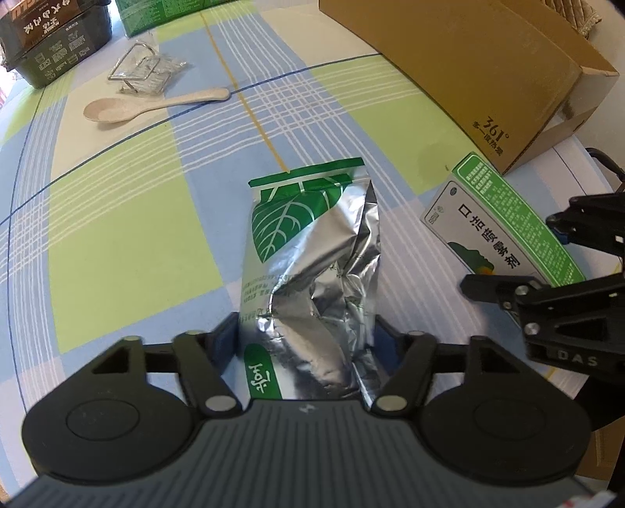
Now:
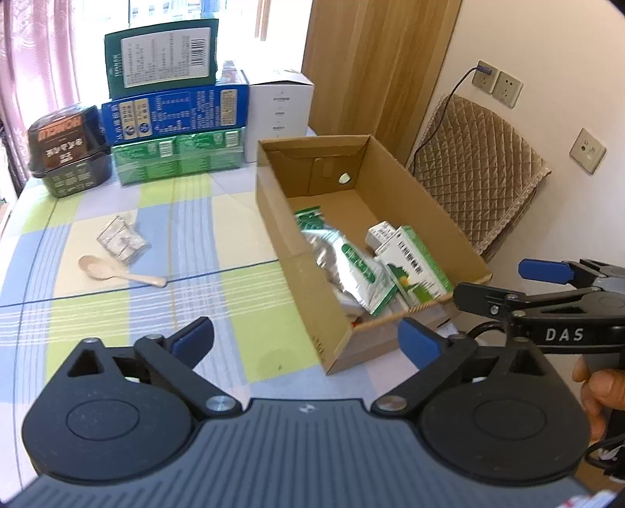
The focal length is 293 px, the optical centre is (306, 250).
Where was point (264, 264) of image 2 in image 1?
[363, 57]
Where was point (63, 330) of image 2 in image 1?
[71, 216]
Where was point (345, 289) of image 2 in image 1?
hidden
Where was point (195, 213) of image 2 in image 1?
[243, 26]
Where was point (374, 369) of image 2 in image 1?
[539, 171]
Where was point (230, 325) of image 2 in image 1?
[353, 122]
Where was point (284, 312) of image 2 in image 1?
[418, 102]
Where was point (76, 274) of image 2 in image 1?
[82, 137]
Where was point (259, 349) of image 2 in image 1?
[409, 148]
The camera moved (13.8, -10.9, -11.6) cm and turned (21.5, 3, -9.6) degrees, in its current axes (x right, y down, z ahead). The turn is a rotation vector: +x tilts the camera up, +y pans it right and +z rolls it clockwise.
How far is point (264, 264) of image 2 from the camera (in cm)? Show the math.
In image 1: (363, 57)
Lens distortion: too large to triangulate
Depth by eye ≈ 44.2 cm
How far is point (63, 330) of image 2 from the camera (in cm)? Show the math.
In image 1: (71, 216)
Lens distortion: too large to triangulate
Depth by eye ≈ 30.2 cm
